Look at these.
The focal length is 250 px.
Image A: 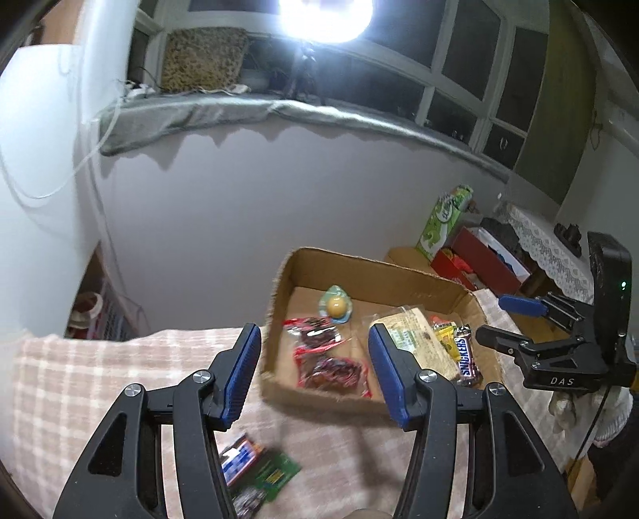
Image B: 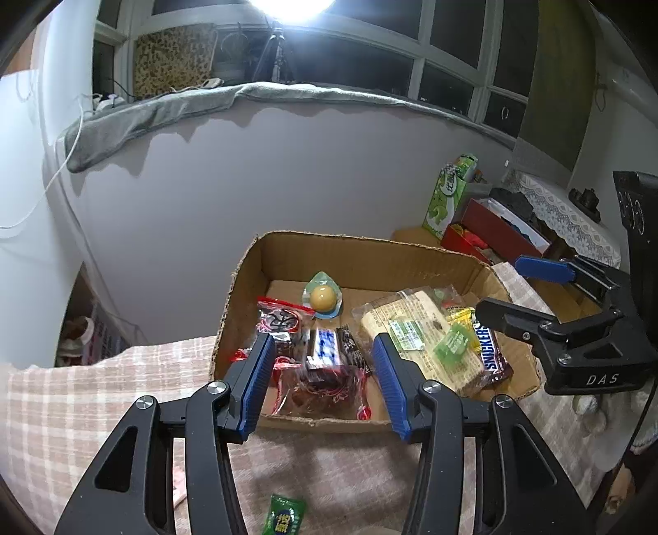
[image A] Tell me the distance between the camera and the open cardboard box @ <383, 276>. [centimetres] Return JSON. {"estimate_cm": 30.7}
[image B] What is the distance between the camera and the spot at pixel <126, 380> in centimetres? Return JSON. {"estimate_cm": 16.6}
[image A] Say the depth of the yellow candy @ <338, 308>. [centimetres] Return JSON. {"estimate_cm": 28.4}
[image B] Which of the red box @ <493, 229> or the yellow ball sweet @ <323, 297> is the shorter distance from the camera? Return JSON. {"estimate": "yellow ball sweet"}
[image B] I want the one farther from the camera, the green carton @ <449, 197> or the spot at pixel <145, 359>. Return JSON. {"estimate": "green carton @ <449, 197>"}
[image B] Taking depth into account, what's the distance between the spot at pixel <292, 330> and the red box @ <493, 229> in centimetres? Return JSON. {"estimate_cm": 76.7}
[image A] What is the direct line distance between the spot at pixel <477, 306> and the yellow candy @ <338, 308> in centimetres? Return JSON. {"estimate_cm": 19.2}
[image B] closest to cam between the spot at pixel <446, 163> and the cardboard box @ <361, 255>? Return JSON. {"estimate": "cardboard box @ <361, 255>"}
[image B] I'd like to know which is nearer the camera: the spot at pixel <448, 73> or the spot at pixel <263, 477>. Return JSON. {"estimate": "spot at pixel <263, 477>"}
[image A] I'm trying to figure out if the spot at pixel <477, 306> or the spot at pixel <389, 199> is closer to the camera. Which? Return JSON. {"estimate": "spot at pixel <477, 306>"}
